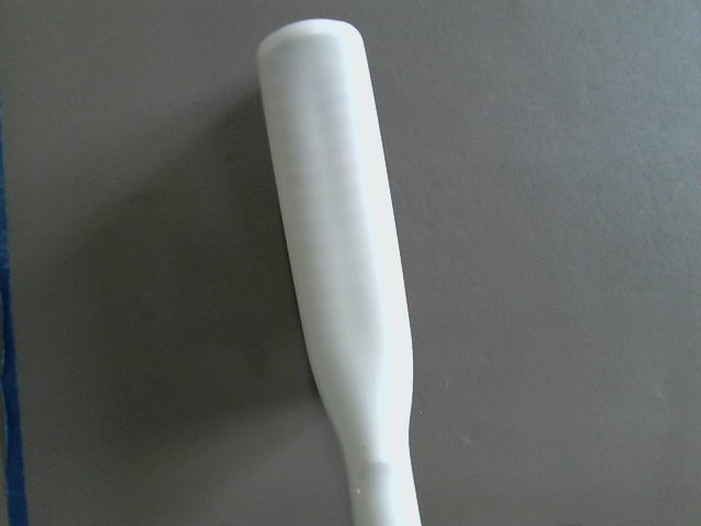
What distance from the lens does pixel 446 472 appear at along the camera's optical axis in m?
0.24

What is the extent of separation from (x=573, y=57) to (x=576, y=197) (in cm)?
6.4

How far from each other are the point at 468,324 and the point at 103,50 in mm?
217

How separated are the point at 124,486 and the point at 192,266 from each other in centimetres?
11.6

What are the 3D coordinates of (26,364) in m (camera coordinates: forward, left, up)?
(0.251, 0.162, -0.051)

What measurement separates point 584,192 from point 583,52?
0.06 metres

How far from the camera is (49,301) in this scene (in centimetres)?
24.9

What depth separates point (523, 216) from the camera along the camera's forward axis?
237mm

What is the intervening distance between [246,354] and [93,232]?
0.10 metres

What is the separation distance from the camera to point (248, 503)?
0.821ft

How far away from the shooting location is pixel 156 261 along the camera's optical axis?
0.24m

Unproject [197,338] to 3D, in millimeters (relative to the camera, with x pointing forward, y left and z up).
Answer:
(247, 75, -37)

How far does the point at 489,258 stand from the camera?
239 millimetres

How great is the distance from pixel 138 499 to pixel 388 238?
0.612 feet

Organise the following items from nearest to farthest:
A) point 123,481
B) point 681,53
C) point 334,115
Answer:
point 334,115 → point 681,53 → point 123,481

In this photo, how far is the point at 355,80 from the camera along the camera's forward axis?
18.2 centimetres

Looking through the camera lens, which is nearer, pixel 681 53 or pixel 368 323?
pixel 368 323

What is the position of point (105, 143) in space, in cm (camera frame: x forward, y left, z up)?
(24.3, 11.8, 5.7)

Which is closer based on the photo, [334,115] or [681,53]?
[334,115]

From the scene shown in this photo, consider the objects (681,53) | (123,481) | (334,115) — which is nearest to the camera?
(334,115)

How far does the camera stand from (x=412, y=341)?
0.24 m

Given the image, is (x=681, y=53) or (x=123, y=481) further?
(x=123, y=481)

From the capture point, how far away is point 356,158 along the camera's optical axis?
18.1 cm
